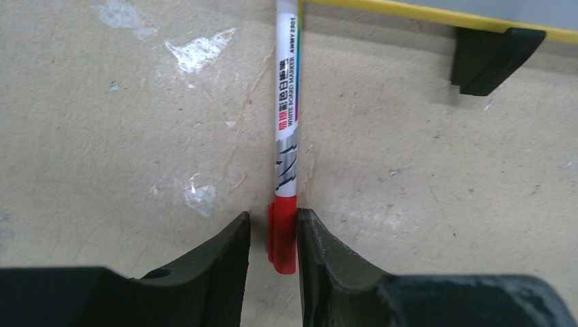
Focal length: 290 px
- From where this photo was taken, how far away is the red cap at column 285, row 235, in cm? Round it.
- ~14 cm
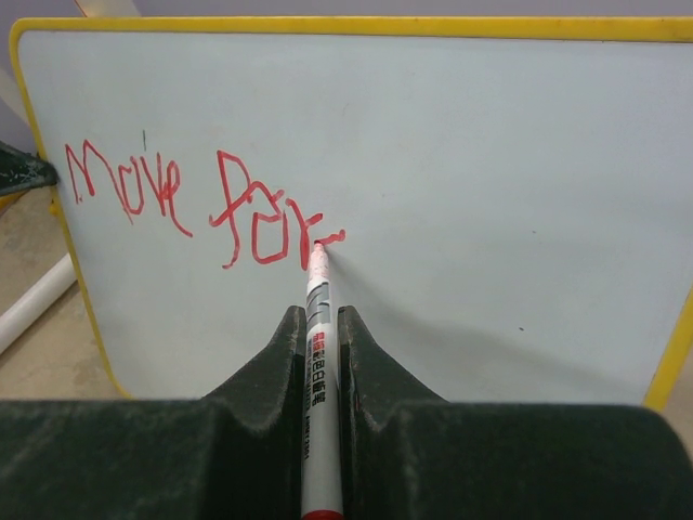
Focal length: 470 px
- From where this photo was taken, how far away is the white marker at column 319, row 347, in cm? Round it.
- ~12 cm
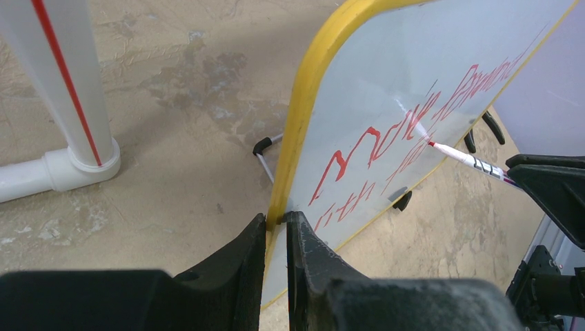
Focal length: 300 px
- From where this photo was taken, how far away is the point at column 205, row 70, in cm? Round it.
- ~34 cm
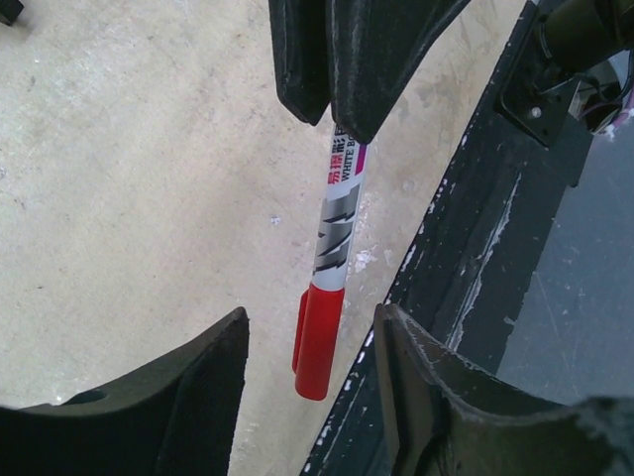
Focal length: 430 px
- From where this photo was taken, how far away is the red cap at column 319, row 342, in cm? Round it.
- ~13 cm
